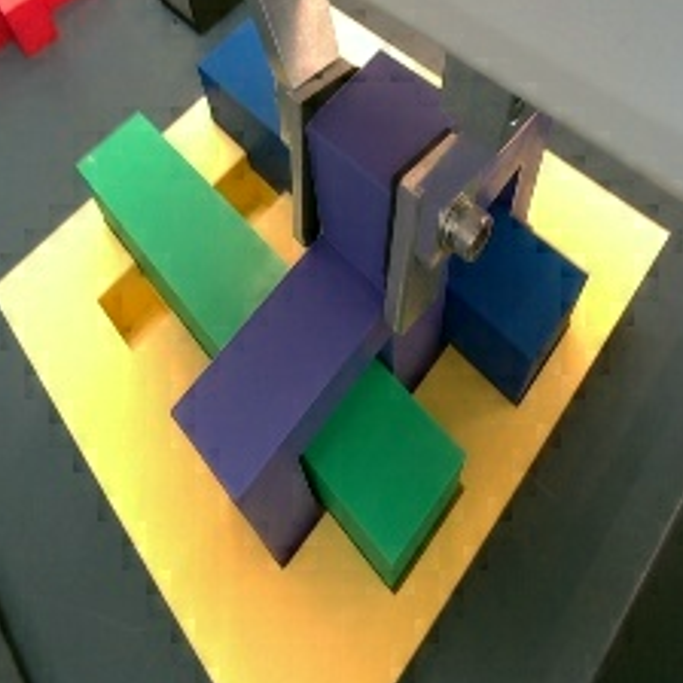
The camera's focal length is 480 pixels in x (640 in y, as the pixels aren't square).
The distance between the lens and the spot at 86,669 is 21.3 centimetres.
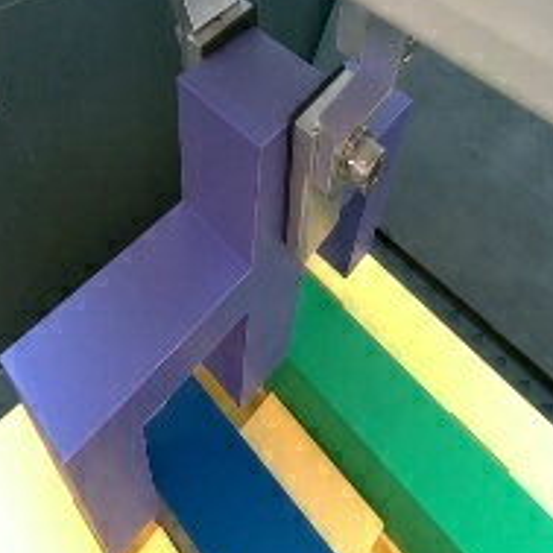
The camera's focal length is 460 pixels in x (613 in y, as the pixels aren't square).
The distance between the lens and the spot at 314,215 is 12.9 centimetres.
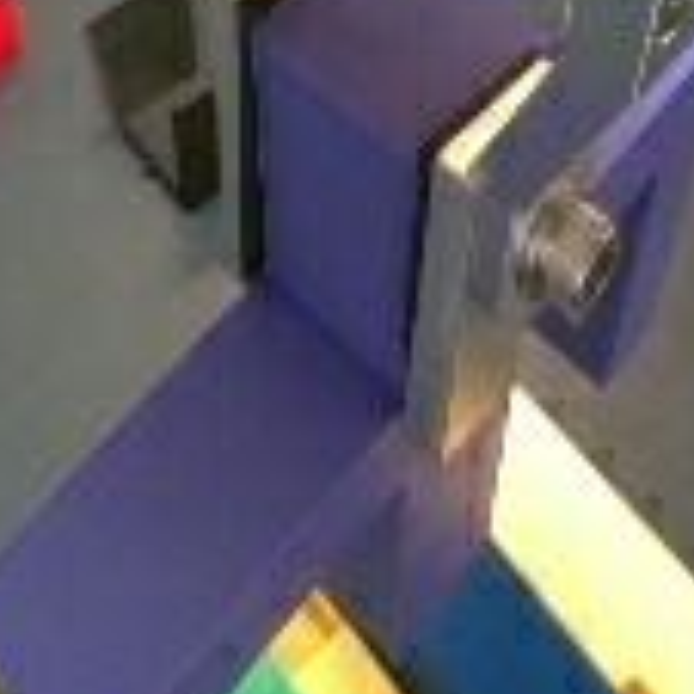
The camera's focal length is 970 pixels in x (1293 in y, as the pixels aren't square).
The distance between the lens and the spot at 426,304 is 13.6 centimetres.
